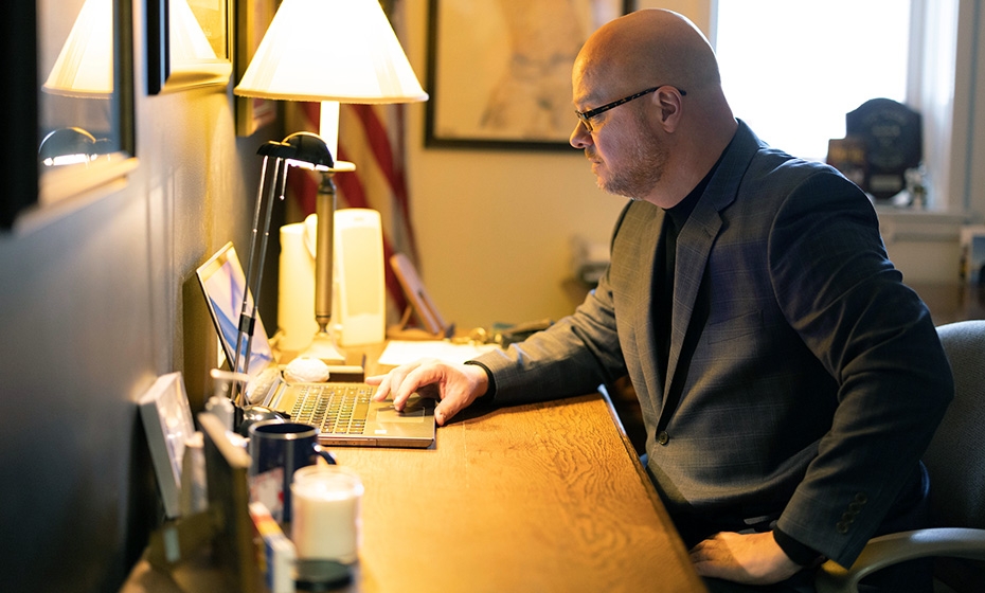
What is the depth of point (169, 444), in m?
1.054
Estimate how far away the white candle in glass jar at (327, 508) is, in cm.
86.0
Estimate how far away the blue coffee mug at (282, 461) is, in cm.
98.4
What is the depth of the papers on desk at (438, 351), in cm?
199.4
